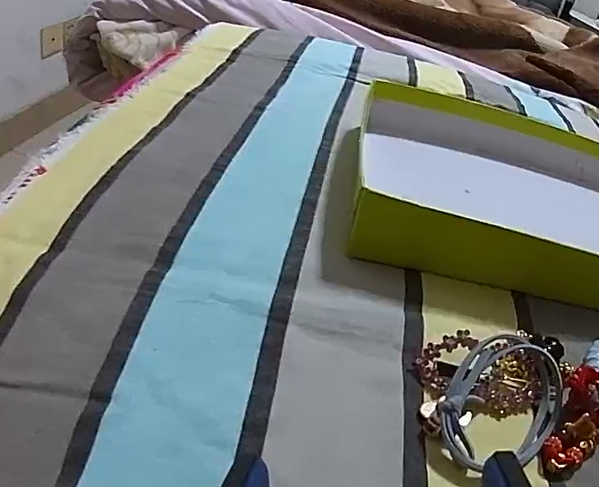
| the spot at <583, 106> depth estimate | 62.2 centimeters. |
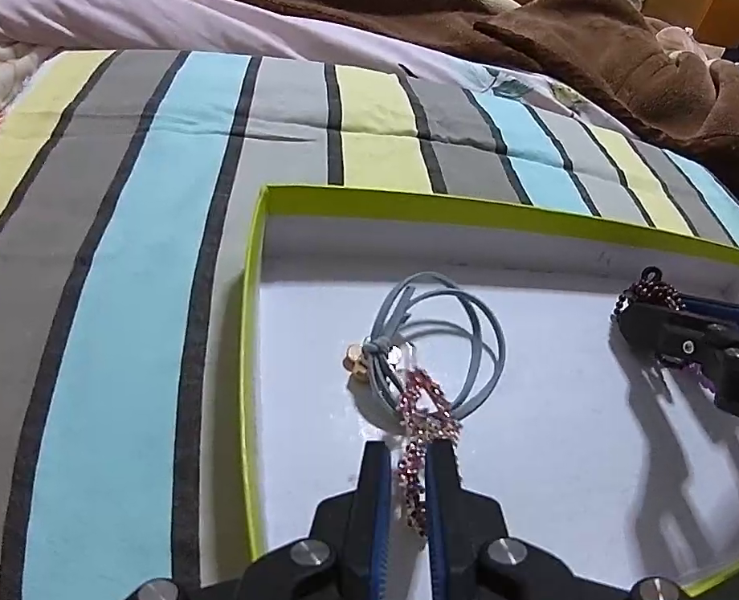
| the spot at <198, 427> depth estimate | 13.7 centimeters. |
